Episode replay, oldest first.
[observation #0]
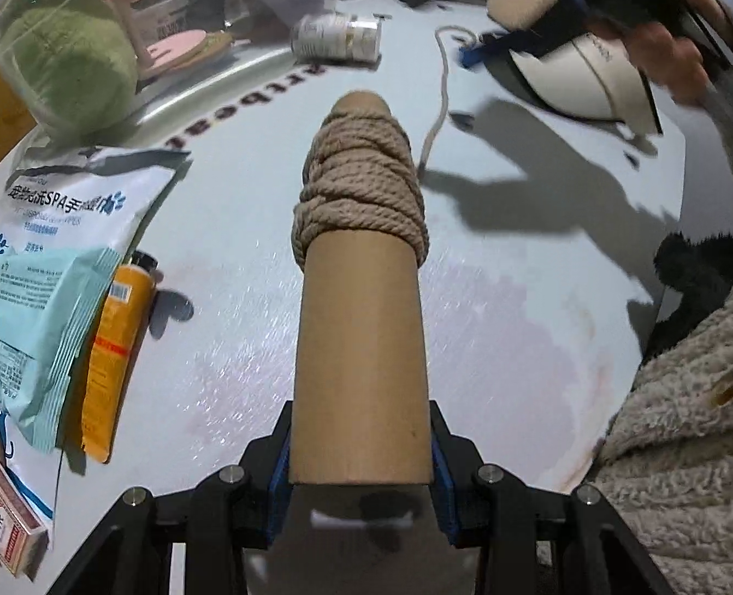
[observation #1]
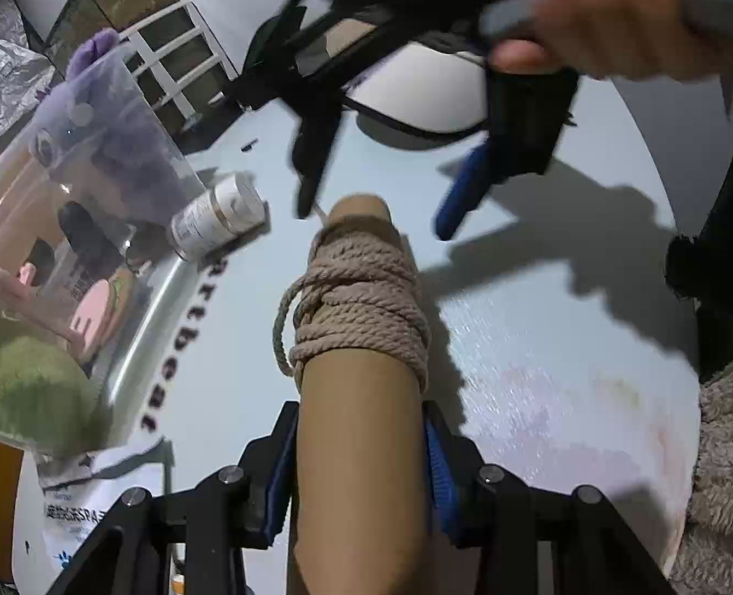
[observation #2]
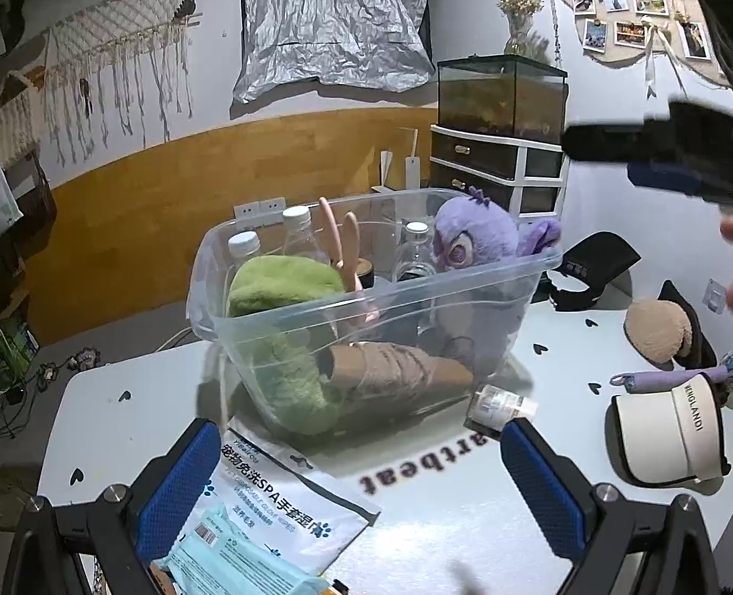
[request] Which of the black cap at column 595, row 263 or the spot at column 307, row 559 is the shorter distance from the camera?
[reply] The spot at column 307, row 559 is closer to the camera.
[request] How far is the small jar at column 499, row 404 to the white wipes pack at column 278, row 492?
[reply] roughly 262 mm
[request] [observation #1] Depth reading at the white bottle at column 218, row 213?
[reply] Close to 245 mm.
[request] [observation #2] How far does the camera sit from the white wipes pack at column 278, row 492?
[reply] Maybe 294 mm.
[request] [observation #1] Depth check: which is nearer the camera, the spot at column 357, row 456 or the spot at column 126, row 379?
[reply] It's the spot at column 357, row 456.
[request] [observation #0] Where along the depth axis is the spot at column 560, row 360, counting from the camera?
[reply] Around 158 mm.
